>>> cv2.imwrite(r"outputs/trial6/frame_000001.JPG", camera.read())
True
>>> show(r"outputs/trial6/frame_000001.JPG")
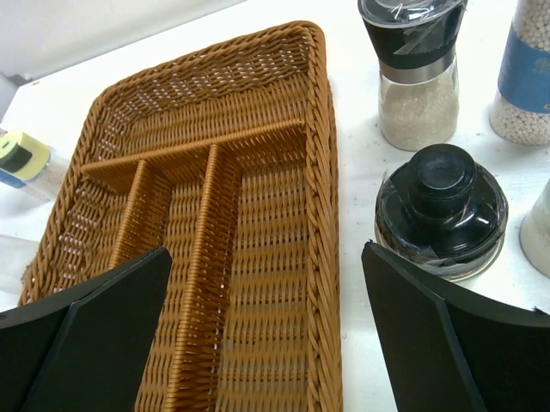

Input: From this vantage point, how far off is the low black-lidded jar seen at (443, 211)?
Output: 0.14 meters
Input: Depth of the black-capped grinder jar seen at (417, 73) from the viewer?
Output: 0.22 meters
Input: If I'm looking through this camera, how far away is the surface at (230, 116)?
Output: 0.38 meters
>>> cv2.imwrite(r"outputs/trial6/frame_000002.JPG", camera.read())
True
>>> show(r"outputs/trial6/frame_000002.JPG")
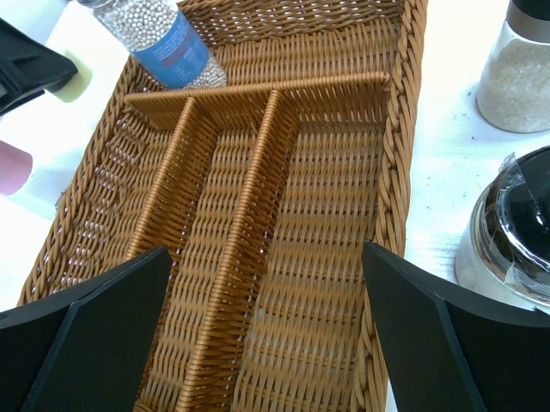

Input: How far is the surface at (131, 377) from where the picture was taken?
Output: 0.11 meters
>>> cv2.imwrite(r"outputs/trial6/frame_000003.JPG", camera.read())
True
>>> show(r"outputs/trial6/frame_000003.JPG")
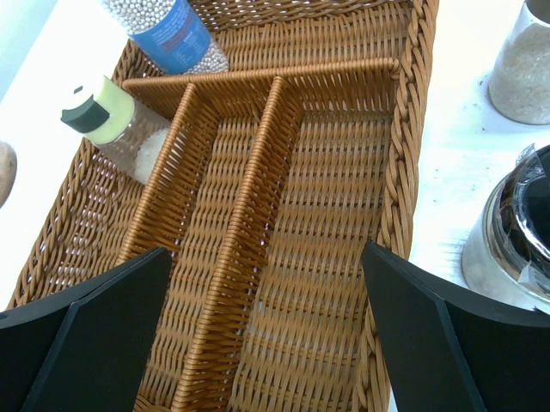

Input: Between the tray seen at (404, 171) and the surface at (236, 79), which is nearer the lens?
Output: The tray seen at (404, 171)
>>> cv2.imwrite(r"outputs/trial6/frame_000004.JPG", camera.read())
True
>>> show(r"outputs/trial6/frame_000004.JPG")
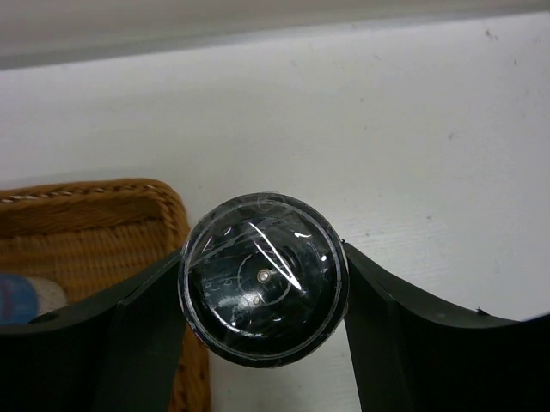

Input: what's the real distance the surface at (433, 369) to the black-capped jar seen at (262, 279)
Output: 0.07 meters
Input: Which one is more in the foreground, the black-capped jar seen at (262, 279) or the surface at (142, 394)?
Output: The surface at (142, 394)
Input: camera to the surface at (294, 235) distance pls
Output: 0.13 meters
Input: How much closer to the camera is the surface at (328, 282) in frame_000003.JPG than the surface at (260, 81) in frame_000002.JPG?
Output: 0.11 meters
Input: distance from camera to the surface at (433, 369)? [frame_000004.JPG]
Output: 0.06 meters
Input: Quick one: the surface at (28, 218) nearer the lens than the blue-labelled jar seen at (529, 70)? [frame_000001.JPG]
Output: No
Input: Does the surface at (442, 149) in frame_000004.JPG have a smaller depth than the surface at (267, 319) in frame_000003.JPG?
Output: No
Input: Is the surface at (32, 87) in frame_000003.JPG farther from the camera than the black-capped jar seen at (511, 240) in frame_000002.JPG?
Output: Yes
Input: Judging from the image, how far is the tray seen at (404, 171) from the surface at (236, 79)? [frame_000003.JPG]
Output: 0.16 meters
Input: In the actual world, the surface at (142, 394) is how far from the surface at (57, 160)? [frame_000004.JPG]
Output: 0.32 meters
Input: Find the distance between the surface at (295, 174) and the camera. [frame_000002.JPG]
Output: 0.28 meters
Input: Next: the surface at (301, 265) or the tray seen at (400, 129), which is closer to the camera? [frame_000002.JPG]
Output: The tray seen at (400, 129)
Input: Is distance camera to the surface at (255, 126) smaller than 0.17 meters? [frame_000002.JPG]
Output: No
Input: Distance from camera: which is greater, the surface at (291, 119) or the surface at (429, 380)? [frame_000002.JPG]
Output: The surface at (291, 119)
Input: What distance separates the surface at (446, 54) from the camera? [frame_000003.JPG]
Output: 0.27 meters
